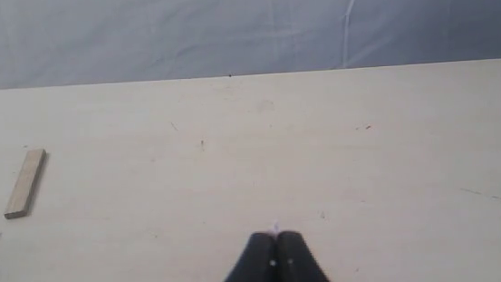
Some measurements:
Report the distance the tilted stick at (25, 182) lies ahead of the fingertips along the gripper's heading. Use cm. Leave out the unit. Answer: 33.7
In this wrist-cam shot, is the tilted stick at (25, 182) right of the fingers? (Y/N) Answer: N.
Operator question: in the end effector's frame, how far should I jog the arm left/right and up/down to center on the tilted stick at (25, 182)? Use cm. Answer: left: 26.4 and down: 13.0
